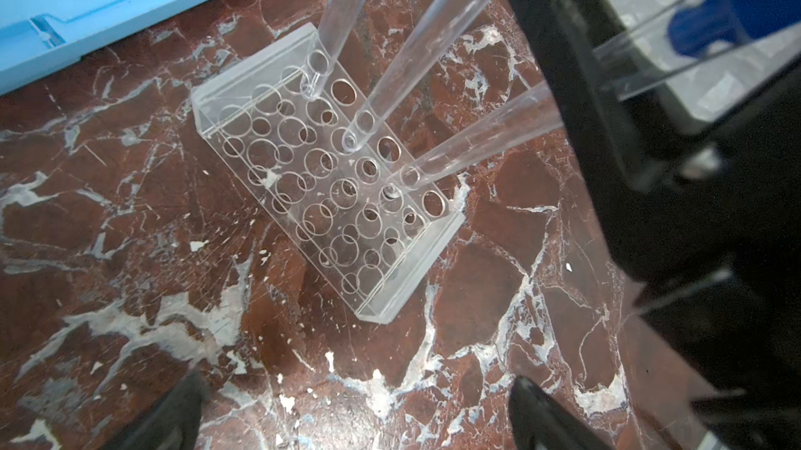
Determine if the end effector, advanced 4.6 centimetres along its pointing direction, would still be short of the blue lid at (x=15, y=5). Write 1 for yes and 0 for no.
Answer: 1
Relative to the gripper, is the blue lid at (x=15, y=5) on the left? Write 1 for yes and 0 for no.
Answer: 1
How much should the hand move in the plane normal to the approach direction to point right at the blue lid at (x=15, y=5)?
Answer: 15.5 centimetres left, 10.5 centimetres up
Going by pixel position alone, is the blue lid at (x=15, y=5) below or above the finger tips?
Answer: above
